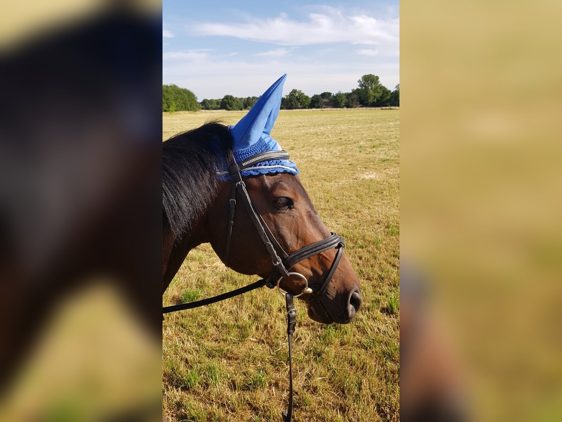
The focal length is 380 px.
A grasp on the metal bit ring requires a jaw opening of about 6.7 centimetres.
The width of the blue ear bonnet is 26.1 centimetres.
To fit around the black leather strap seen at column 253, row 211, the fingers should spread 1.8 centimetres.
